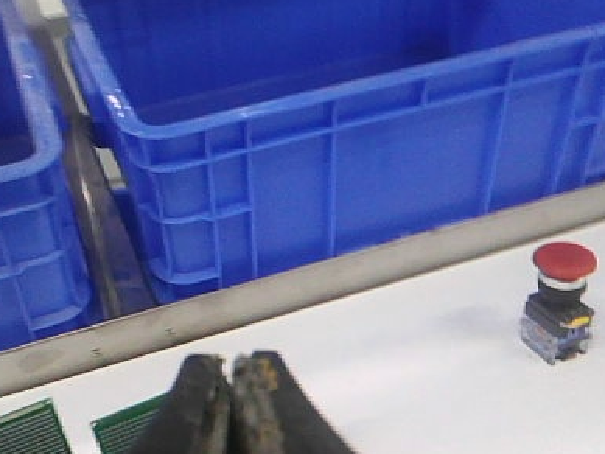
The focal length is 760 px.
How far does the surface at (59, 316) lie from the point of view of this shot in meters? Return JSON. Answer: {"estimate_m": 0.529}
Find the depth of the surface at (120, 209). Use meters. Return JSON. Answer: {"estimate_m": 0.653}
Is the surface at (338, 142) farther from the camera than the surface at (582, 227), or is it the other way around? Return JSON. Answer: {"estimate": "surface at (582, 227)"}
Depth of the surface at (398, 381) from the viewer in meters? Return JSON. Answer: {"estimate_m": 0.532}
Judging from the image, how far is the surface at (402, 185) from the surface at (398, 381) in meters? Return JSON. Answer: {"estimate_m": 0.150}
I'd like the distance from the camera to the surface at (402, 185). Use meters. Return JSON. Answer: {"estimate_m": 0.592}
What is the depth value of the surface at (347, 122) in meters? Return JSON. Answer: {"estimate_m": 0.533}
